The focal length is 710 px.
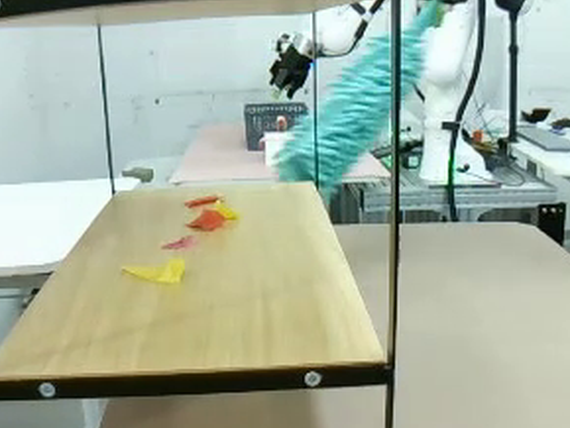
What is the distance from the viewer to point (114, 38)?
335.5cm

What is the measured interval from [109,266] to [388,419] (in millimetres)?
220

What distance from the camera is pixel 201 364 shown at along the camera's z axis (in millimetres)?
328

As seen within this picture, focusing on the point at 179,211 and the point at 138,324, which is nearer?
the point at 138,324

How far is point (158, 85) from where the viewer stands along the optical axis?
3.424 meters

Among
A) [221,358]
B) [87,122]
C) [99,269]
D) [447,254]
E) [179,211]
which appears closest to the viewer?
[221,358]

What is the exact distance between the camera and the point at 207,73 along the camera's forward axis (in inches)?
134.97

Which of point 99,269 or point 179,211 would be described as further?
point 179,211

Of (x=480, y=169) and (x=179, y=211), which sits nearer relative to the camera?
(x=179, y=211)

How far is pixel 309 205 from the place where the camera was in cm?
60.5

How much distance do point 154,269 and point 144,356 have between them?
127mm

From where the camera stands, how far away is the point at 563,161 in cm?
215.9

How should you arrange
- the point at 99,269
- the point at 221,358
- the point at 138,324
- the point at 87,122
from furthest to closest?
the point at 87,122
the point at 99,269
the point at 138,324
the point at 221,358

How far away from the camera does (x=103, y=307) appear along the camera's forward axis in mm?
400

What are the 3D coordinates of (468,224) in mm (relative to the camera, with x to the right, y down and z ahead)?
(300, 12, 1135)

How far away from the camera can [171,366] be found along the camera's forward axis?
32.6cm

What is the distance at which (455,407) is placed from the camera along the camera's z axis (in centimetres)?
58.3

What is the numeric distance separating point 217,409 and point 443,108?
5.255ft

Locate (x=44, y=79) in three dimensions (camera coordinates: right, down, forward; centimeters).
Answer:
(-116.4, -68.8, 331.8)

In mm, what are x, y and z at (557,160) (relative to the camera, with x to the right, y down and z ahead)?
(866, -194, 2163)

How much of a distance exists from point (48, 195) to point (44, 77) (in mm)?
2069

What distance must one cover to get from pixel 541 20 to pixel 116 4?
3403 millimetres

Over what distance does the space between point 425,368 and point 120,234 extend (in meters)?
0.314
